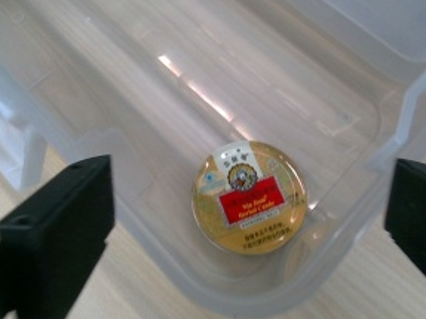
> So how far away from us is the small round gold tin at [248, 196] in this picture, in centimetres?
19.5cm
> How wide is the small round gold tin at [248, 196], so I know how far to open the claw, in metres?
0.069m
